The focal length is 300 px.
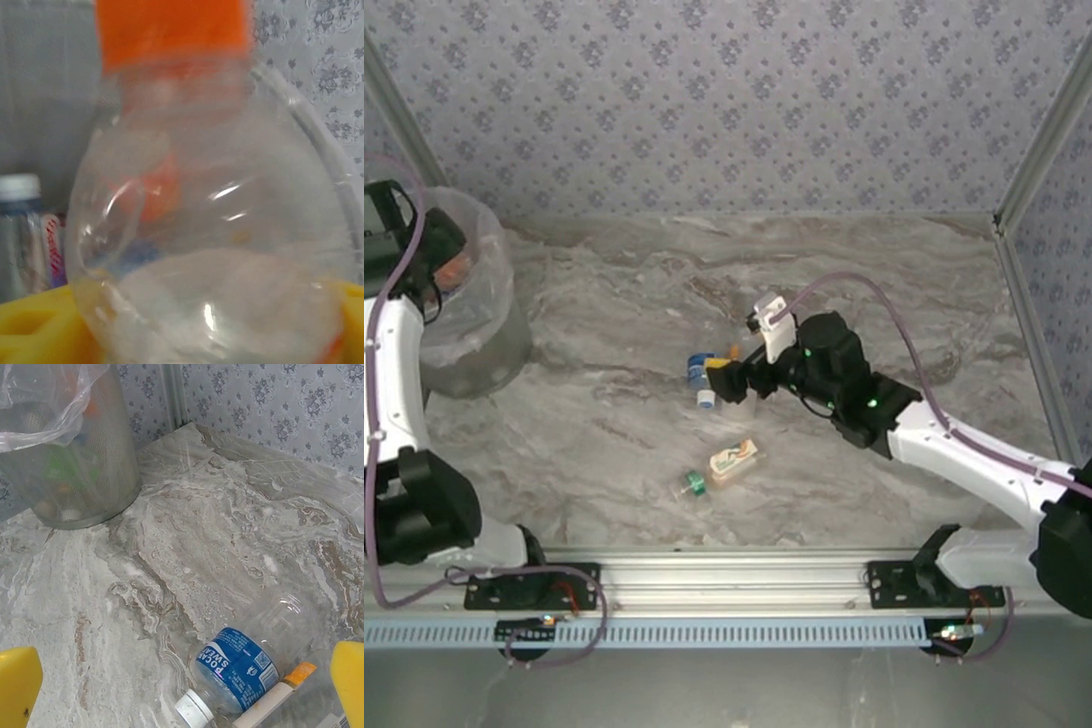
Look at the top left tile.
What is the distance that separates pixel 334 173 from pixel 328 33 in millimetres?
283

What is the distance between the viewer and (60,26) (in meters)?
0.18

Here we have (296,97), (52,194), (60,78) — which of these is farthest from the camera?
(52,194)

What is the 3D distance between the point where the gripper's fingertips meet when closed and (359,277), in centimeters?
7.9

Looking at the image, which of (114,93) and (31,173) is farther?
(31,173)

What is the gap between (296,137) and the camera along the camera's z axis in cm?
17.0

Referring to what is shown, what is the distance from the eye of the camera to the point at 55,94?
220 mm

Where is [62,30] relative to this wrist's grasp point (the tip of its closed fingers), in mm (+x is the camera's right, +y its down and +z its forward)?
(-80, -125, 89)

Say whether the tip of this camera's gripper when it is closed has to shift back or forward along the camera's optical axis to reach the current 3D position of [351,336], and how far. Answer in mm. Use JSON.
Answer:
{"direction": "back", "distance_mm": 27}

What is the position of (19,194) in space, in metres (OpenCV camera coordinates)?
(-0.128, 0.009, 0.246)

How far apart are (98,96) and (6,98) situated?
0.06 meters

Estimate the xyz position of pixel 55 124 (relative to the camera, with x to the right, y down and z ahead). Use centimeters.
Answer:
(-9.9, -4.6, 24.3)

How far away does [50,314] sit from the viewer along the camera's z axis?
7.1 cm

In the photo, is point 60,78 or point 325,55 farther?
point 325,55

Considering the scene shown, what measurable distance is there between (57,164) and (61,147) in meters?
0.02

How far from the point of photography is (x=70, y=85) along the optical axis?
21.8 centimetres

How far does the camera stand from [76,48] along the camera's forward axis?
0.20 meters

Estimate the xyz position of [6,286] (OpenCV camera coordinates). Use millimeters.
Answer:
(-140, 84, 249)

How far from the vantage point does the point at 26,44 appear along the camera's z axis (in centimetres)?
18.1

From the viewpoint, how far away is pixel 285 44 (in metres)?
0.39

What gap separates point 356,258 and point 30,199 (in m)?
0.24

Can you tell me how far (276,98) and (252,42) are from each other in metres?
0.29

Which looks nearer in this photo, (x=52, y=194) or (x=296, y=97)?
(x=296, y=97)

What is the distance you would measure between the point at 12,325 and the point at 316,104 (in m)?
0.45

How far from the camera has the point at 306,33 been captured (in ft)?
1.20

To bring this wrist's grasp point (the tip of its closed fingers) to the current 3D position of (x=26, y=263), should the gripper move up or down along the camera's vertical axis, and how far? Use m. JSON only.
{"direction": "down", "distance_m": 0.030}

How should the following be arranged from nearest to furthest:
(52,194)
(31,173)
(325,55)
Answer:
(31,173) → (52,194) → (325,55)
